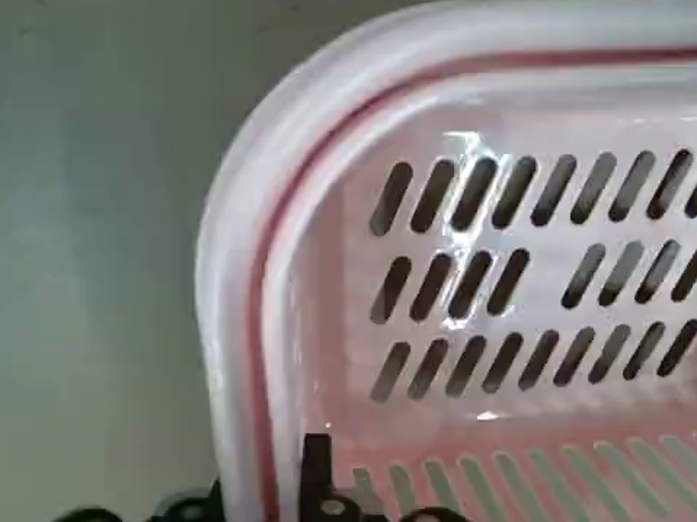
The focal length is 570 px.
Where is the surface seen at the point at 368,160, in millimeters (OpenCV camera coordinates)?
(8, -42, 236)

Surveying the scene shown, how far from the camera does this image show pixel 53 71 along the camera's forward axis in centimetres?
26.7

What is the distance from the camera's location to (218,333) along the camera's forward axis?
9.7 cm

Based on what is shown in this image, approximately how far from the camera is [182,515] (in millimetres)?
107

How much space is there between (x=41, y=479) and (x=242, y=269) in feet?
1.09

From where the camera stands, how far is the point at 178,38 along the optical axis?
0.26 metres

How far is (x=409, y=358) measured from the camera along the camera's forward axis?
26.8cm

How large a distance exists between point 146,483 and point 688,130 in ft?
1.12

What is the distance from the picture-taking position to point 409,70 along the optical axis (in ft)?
0.30

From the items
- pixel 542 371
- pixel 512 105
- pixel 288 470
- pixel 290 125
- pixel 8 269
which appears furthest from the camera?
pixel 8 269

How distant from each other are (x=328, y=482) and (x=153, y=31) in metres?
0.23

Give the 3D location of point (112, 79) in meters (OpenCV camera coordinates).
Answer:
(-0.115, -0.089, 0.267)

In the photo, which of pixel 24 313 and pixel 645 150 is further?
pixel 24 313

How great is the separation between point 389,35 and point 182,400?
27.4 cm

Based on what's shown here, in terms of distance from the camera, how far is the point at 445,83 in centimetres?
9.5

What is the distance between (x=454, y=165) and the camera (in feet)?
0.79

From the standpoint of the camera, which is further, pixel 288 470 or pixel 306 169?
pixel 288 470

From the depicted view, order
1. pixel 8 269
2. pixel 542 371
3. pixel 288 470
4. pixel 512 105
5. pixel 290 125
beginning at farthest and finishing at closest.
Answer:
pixel 8 269
pixel 542 371
pixel 512 105
pixel 288 470
pixel 290 125

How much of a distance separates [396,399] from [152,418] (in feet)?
0.49

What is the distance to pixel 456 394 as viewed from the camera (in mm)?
278

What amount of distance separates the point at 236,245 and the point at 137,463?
293mm

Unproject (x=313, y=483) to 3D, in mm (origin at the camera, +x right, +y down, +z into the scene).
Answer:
(-8, 48, 122)
